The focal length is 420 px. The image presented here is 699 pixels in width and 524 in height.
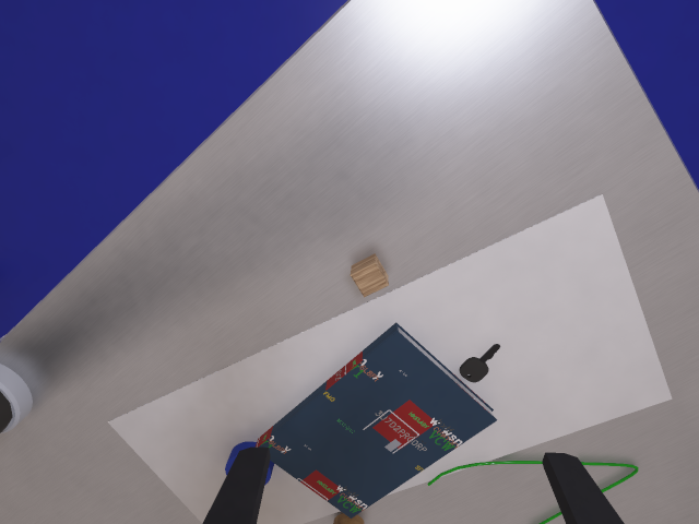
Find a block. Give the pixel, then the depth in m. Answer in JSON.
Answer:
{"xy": [369, 275], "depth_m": 0.368}

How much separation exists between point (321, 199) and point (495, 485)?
1.284 feet

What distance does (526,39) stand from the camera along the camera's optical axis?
316mm

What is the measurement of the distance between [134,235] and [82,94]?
1.039 m

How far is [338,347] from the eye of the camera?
1.400 feet

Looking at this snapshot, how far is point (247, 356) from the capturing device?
1.439ft

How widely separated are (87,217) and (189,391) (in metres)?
1.093

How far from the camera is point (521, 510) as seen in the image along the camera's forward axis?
19.71 inches

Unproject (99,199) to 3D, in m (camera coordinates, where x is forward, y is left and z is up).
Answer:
(1.273, 0.764, 0.192)

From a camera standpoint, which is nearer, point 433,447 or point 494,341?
point 494,341

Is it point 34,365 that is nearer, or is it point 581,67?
point 581,67

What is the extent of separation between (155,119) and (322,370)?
1040 millimetres

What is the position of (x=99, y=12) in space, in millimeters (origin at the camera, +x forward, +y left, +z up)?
(1082, 649, 649)

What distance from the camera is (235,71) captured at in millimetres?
1117

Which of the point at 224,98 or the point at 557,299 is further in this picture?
the point at 224,98

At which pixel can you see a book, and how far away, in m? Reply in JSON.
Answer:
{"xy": [376, 424], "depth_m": 0.441}

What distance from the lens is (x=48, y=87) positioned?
1159 mm

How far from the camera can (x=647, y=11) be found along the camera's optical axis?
3.333ft

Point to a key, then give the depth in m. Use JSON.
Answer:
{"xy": [477, 366], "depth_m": 0.422}

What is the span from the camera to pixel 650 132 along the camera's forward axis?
33.5cm
